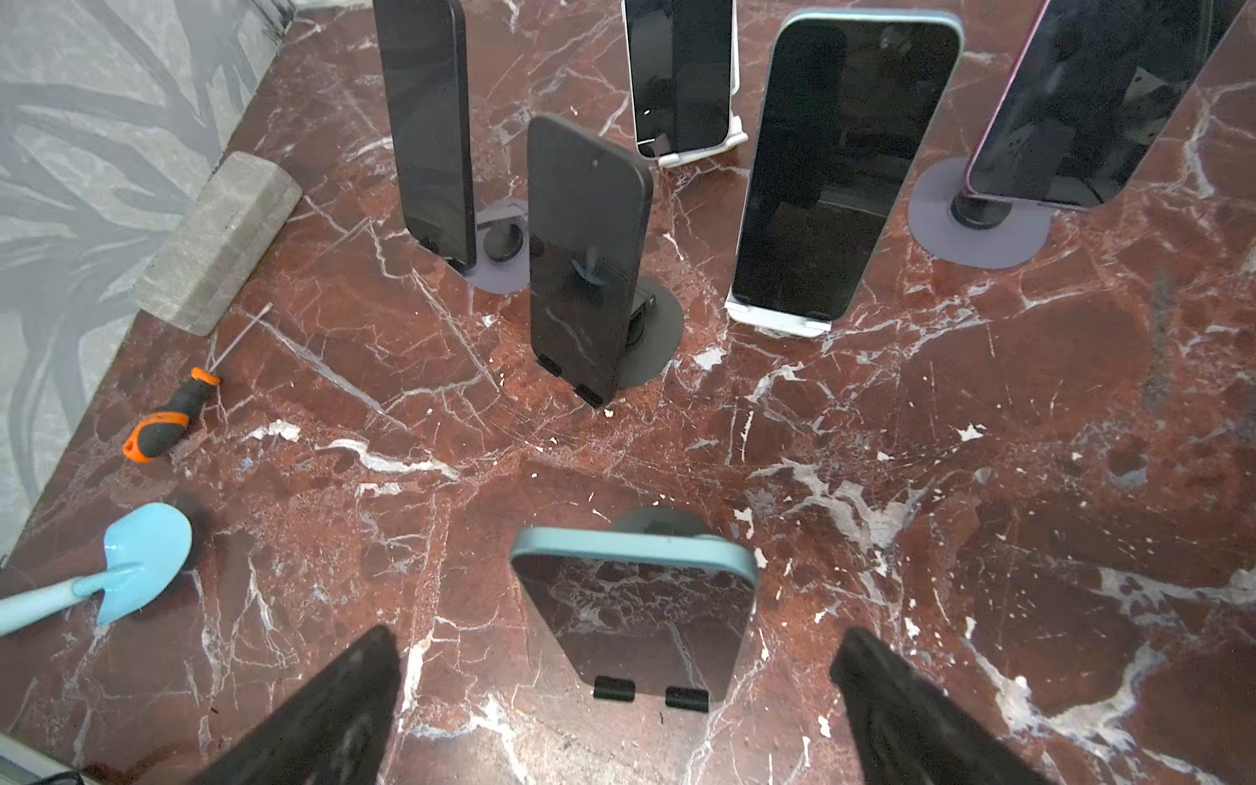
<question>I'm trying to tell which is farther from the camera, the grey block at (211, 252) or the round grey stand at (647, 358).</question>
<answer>The grey block is the more distant one.</answer>
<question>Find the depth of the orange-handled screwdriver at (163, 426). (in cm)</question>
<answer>About 35.8 centimetres from the camera.</answer>
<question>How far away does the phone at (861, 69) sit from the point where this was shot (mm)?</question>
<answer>Roughly 184 millimetres from the viewpoint.</answer>
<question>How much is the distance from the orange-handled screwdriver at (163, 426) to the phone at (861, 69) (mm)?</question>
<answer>Close to 520 millimetres.</answer>
